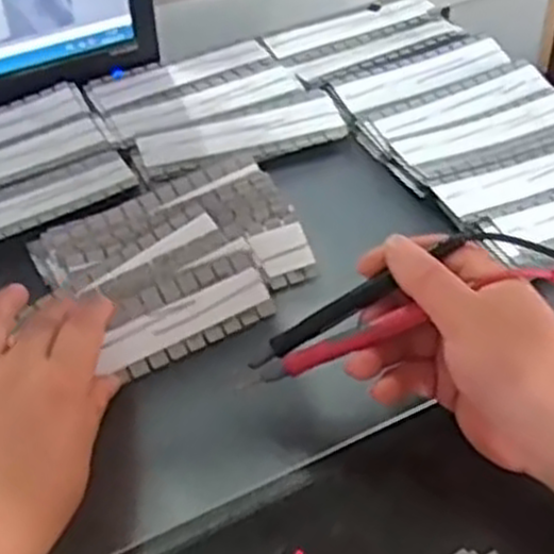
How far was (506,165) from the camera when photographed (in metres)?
0.528

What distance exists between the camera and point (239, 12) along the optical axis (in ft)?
2.641

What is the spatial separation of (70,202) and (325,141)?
16.8cm

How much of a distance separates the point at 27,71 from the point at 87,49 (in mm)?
45

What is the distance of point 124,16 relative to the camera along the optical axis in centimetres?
58.5

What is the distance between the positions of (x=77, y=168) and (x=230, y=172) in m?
0.101

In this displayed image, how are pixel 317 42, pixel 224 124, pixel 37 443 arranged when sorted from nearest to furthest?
pixel 37 443
pixel 224 124
pixel 317 42

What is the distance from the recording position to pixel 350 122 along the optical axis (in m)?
0.563

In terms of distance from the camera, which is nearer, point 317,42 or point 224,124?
point 224,124

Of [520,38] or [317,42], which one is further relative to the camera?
[520,38]

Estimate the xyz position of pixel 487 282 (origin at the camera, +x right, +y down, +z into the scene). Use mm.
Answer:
(90, 2, 364)

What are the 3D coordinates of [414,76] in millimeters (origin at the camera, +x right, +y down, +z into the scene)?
(95, -140, 599)

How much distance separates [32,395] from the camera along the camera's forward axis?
339mm

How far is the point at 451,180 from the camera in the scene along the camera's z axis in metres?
0.509

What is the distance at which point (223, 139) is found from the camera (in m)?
0.545

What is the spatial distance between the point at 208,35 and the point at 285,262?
0.415 meters

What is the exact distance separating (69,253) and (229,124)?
0.153 m

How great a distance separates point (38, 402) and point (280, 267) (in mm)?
169

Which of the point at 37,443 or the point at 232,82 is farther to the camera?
the point at 232,82

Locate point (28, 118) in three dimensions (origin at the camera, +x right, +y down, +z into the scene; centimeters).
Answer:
(-16.8, -10.7, 56.9)

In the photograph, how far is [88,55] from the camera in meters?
0.591

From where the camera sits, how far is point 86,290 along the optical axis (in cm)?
44.0

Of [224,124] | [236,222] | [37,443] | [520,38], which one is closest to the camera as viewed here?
[37,443]
